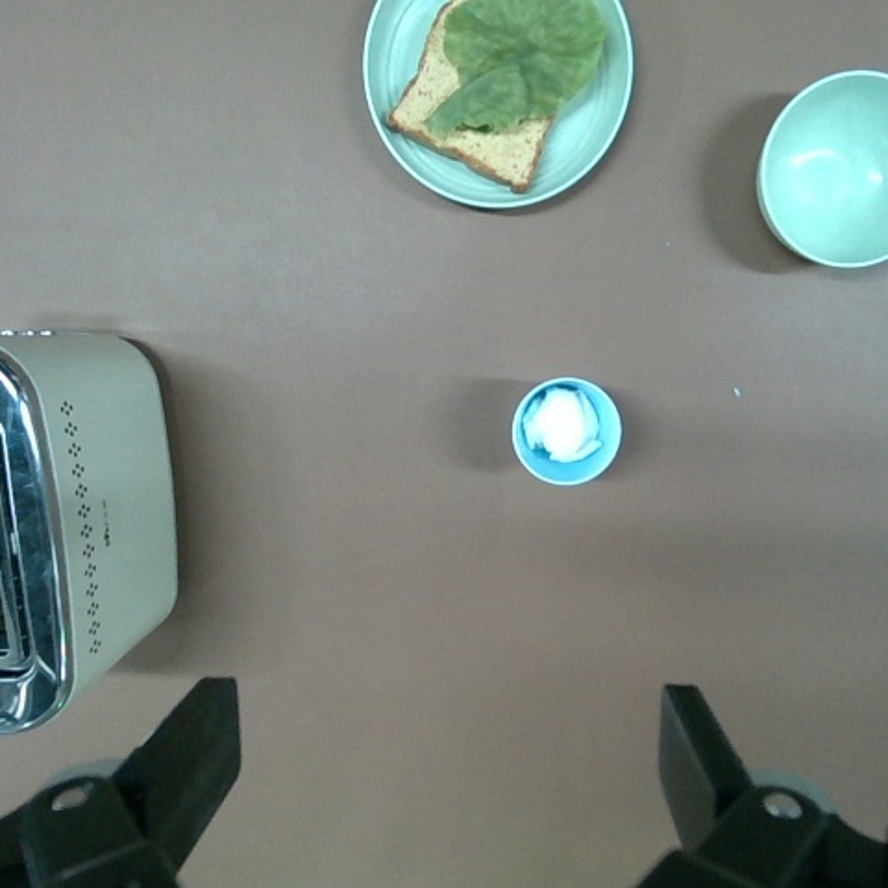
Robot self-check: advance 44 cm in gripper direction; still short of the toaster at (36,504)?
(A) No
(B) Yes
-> A
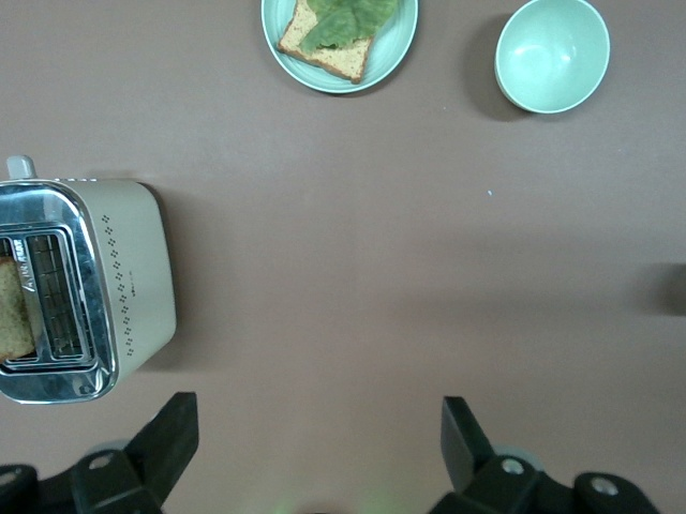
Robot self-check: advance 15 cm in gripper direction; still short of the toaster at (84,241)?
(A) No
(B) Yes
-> B
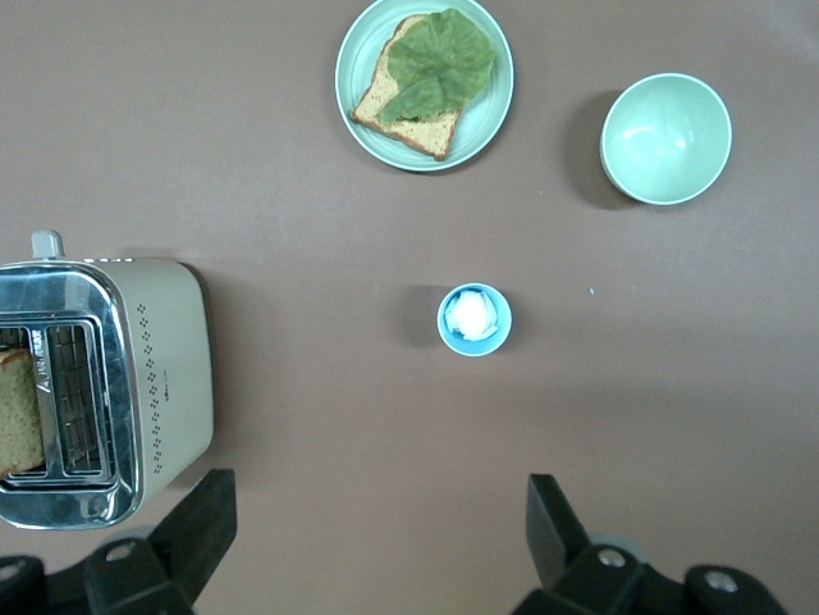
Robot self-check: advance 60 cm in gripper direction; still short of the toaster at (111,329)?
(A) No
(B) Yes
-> A
